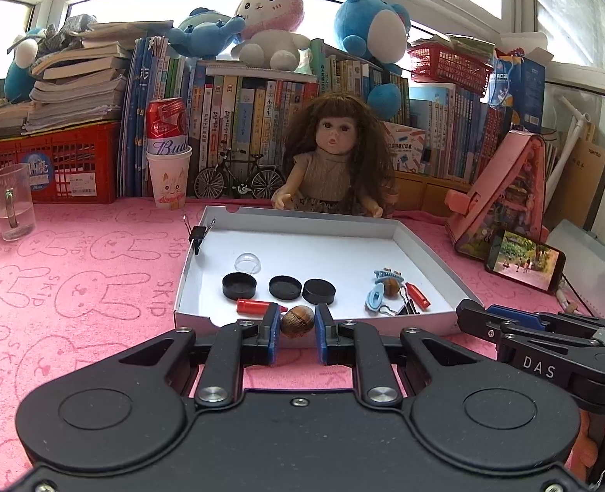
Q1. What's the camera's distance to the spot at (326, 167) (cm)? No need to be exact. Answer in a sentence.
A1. Relative to the camera, the spot at (326, 167) sits at a depth of 46 centimeters.

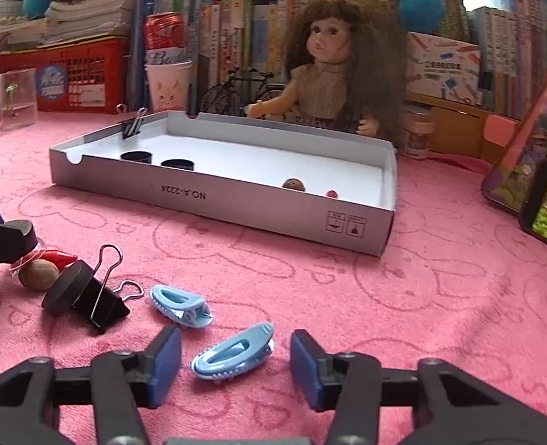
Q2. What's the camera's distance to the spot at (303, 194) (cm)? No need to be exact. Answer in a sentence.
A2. Relative to the camera, the spot at (303, 194) sits at a depth of 26 centimeters.

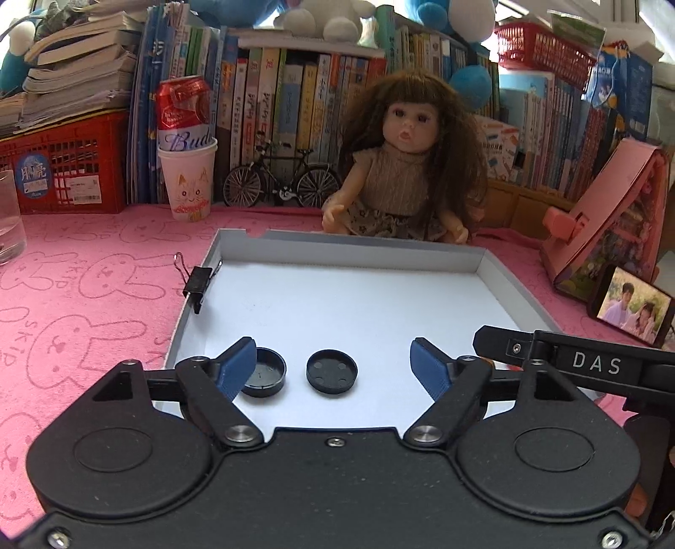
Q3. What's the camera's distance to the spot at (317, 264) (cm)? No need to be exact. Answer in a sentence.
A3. Relative to the camera, the spot at (317, 264) sits at a depth of 32 centimeters.

